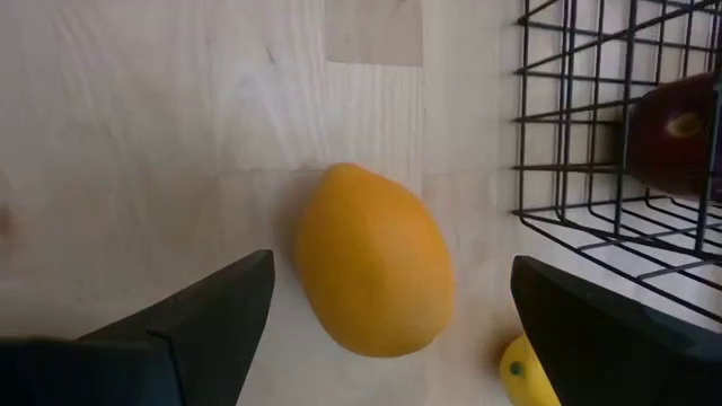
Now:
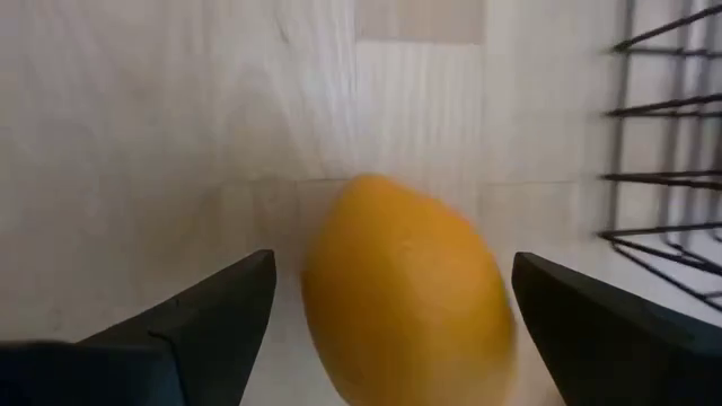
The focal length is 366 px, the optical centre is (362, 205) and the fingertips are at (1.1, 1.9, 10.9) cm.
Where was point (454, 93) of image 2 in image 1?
[402, 103]
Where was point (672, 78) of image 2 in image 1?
[558, 95]
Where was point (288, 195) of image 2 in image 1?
[276, 183]
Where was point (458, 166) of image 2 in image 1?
[406, 160]
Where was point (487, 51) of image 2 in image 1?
[426, 72]
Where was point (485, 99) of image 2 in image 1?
[425, 109]
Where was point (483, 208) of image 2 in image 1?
[426, 193]
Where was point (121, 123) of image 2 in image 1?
[135, 123]
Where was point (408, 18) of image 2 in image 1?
[367, 46]
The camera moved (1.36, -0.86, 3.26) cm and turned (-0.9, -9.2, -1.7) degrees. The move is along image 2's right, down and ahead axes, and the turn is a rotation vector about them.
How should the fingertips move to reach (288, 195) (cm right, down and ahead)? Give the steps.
Same point in image 1: (276, 183)
Lens distortion: small
With the camera's turn undone = (276, 183) rotated by (0.9, 9.2, 1.7) degrees = (337, 176)
Shift in x = 337 - 288 = 49 px
Pixels from centre = 337 - 362 = -25 px
Depth = (focal length * move right - pixels from centre * move ahead) / shift = (366 * 1.36 - (-25) * 3.26) / 49 = (497.76 - (-81.5)) / 49 = 579.26 / 49 = 11.8 cm
Right of the camera = (x - centre x) * depth / focal length = (288 - 362) * 11.8 / 366 = -2.4 cm
Down from the camera = (y - centre y) * depth / focal length = (195 - 205) * 11.8 / 366 = -0.3 cm
From the fingertips = (right, down, depth) - fingertips = (-2.4, -0.3, 11.8) - (1.1, 1.9, 10.9) = (-3.5, -2.2, 0.9) cm
Would the fingertips close on that exact spot? no
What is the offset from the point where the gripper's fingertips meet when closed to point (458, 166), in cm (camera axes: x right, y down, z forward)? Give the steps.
Same point in image 1: (406, 160)
Lens distortion: small
With the camera's turn undone = (406, 160) rotated by (0.9, 9.2, 1.7) degrees = (469, 155)
Shift in x = 469 - 458 = 11 px
Pixels from centre = 469 - 362 = 107 px
Depth = (focal length * move right - pixels from centre * move ahead) / shift = (366 * 1.36 - 107 * 3.26) / 11 = (497.76 - 348.82) / 11 = 148.94 / 11 = 13.5 cm
Right of the camera = (x - centre x) * depth / focal length = (458 - 362) * 13.5 / 366 = 3.5 cm
Down from the camera = (y - centre y) * depth / focal length = (166 - 205) * 13.5 / 366 = -1.4 cm
From the fingertips = (right, down, depth) - fingertips = (3.5, -1.4, 13.5) - (1.1, 1.9, 10.9) = (2.4, -3.3, 2.6) cm
Would the fingertips close on that exact spot? no
